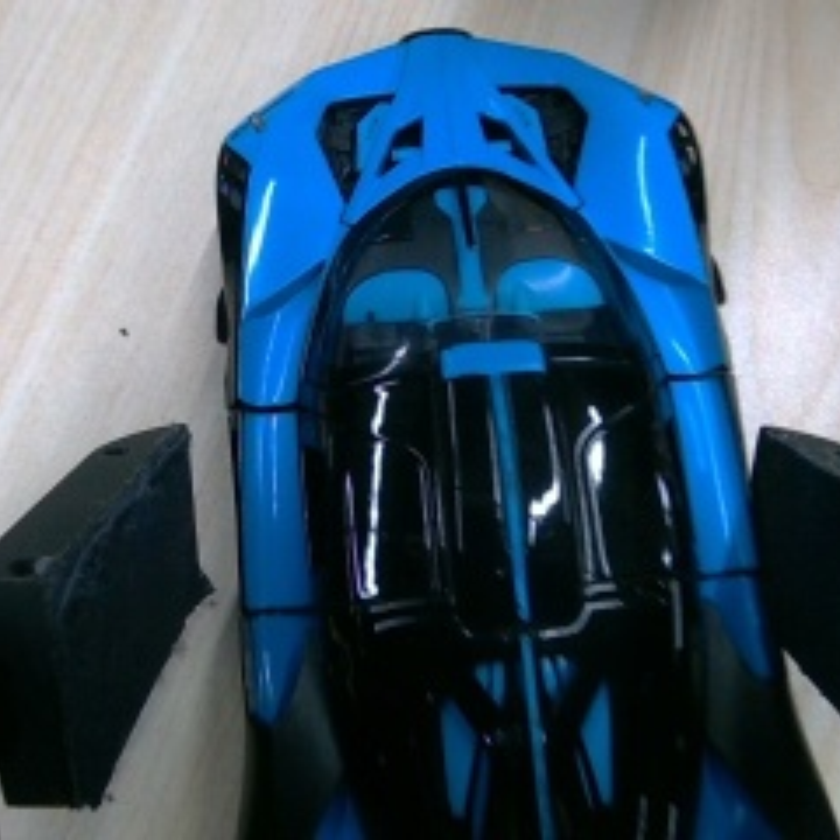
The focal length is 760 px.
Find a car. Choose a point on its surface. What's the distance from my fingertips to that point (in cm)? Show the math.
Where the fingertips would meet: pixel (467, 470), depth ≈ 11.4 cm
Car: pixel (512, 666), depth ≈ 7.2 cm
Ahead = object depth − fingertip depth = 7.2 − 11.4 = -4.2 cm
Right of the fingertips ≈ 0.1 cm
Down from the fingertips ≈ 1.6 cm
Total distance = √(ahead² + right² + down²) = √((-4.2)² + 0.1² + 1.6²) = 4.5 cm
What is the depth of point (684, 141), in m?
0.091
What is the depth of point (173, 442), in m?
0.088
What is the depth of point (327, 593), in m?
0.078
